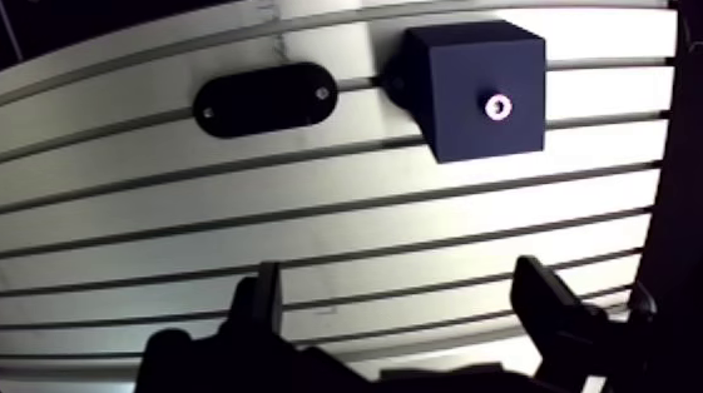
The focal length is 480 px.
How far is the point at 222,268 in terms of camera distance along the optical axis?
0.416 m

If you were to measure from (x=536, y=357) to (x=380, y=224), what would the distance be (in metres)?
0.261

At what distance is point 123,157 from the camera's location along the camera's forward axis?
1.150 ft

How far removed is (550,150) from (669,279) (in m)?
1.913

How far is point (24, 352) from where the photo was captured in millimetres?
458

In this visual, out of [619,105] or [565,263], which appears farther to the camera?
[565,263]

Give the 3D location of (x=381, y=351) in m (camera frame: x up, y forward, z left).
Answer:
(-0.159, 0.479, -0.032)

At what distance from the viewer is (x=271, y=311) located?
0.133 m

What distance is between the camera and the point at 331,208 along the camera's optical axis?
1.293ft

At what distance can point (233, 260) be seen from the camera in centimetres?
40.8

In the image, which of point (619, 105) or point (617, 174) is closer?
point (619, 105)

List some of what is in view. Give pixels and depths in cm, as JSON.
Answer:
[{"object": "oval plate", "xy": [266, 99], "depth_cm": 32.7}, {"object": "cube-shaped block", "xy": [476, 86], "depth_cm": 27.3}]

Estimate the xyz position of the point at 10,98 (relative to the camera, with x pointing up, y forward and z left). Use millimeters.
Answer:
(85, 319, 280)

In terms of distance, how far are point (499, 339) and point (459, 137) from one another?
27.8cm

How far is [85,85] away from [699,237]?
2.205m

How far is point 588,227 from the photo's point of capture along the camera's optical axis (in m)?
0.417

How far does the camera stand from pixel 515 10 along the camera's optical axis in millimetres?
317

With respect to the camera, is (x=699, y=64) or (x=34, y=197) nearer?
(x=34, y=197)
